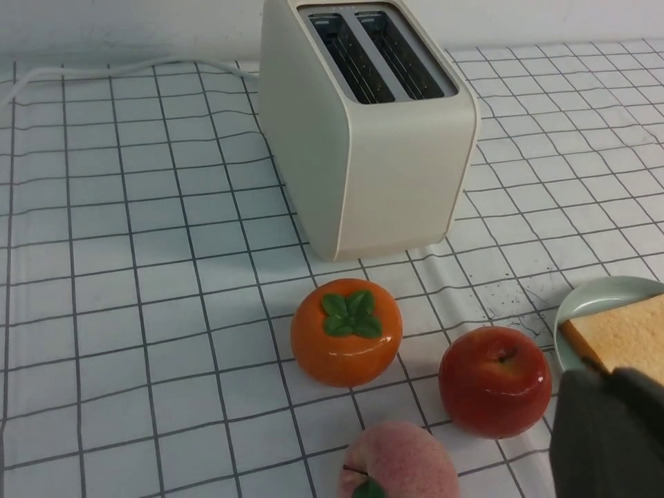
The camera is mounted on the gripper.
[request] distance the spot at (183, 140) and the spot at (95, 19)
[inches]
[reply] My estimate is 6.6 in.
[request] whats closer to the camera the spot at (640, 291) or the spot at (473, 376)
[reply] Pretty sure it's the spot at (473, 376).
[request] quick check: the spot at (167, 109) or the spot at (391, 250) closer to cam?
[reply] The spot at (391, 250) sits closer.
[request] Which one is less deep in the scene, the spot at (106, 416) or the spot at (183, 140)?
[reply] The spot at (106, 416) is the nearer one.
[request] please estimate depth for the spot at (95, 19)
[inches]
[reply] The spot at (95, 19) sits about 27.5 in away.
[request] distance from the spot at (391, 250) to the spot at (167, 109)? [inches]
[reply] Estimated: 12.7 in.
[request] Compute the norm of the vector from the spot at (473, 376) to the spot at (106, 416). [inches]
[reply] Approximately 10.3 in.
